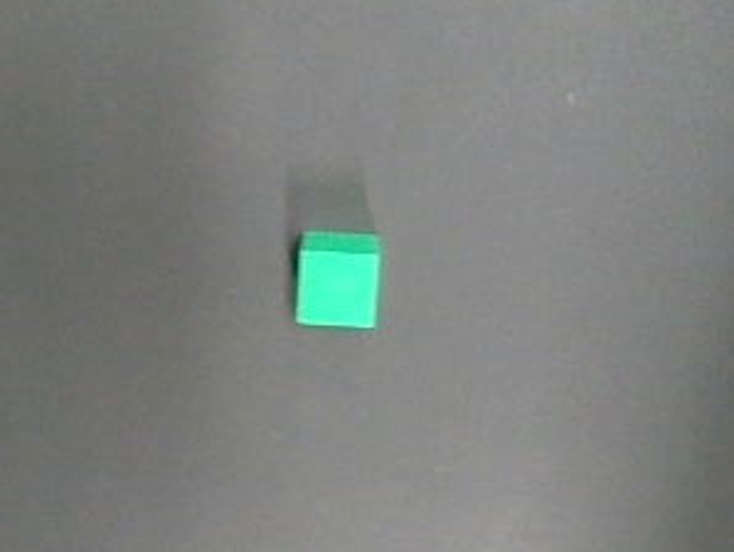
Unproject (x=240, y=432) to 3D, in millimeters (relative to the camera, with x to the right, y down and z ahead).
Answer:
(-67, 83, 495)

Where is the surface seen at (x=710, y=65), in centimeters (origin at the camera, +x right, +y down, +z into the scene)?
(14.8, -9.0, 44.2)

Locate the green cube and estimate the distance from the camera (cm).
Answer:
(338,277), 43.6 cm

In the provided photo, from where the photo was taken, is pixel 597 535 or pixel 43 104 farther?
pixel 597 535

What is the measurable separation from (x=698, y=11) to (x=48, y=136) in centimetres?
29.3

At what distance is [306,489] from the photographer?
505 millimetres

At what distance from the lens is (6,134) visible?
1.462 ft

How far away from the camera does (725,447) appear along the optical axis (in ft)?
1.641

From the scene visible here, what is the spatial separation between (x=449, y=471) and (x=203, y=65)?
0.239m

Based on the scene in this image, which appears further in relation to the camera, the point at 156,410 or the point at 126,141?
the point at 156,410

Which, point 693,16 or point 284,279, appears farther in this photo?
point 284,279

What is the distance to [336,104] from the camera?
445 mm

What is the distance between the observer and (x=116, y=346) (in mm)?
479

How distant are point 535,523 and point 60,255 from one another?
286 mm

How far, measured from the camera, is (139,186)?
45.5 centimetres

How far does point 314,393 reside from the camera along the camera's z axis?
0.488 m

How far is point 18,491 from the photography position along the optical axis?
0.504 metres
